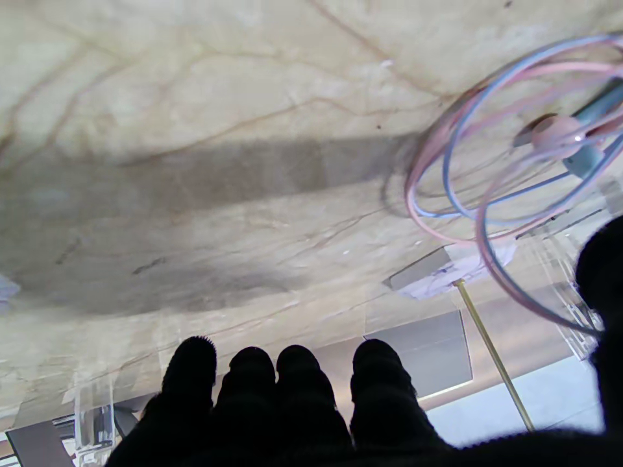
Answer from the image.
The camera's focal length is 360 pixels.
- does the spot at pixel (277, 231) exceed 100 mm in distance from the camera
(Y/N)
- Y
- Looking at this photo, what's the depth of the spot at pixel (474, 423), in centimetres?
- 58.6 cm
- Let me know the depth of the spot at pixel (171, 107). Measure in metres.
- 0.076 m
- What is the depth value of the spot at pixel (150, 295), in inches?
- 6.4 in
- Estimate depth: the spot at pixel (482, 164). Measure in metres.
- 0.148 m
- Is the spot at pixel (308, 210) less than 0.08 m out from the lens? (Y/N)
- N
